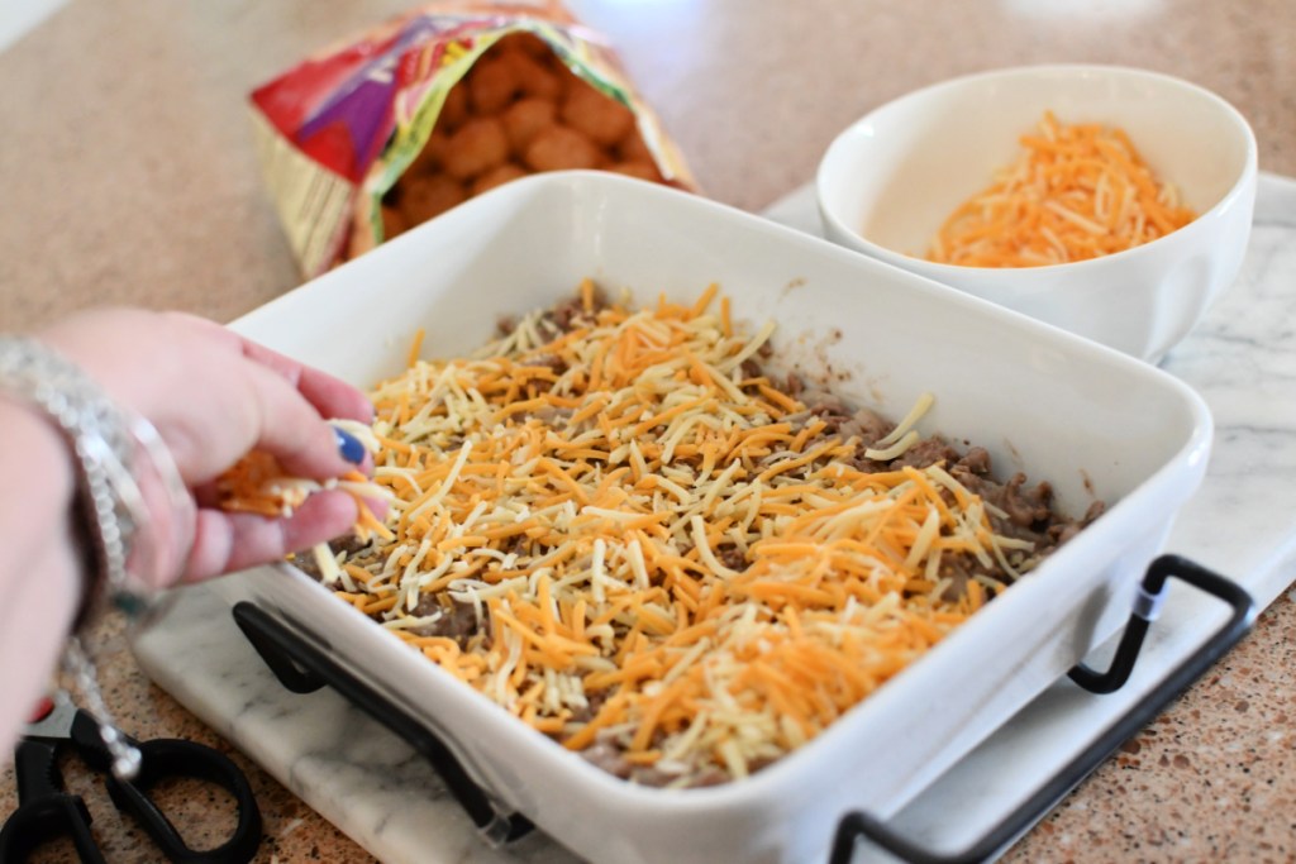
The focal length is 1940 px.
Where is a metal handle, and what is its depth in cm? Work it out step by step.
Location: (324, 671)
Endpoints: (236, 606), (527, 831)
Size in the image = √((527 − 236)² + (831 − 606)²) = 368 px
True size ≈ 9.7 cm
Distance = focal length × true size ÷ size in the image = 1940 × 9.7 ÷ 368 = 51.1 cm
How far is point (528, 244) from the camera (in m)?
0.685
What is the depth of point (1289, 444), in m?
0.602
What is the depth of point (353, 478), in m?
0.520
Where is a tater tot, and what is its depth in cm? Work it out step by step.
Location: (561, 151)
Endpoints: (527, 151), (601, 152)
Size in the image = √((601 − 527)² + (152 − 151)²) = 74 px
True size ≈ 2.9 cm
Distance = focal length × true size ÷ size in the image = 1940 × 2.9 ÷ 74 = 76.0 cm
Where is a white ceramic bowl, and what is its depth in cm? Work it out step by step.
Location: (984, 139)
Endpoints: (820, 162), (1248, 224)
Size in the image = √((1248 − 820)² + (224 − 162)²) = 432 px
True size ≈ 15.0 cm
Distance = focal length × true size ÷ size in the image = 1940 × 15.0 ÷ 432 = 67.4 cm
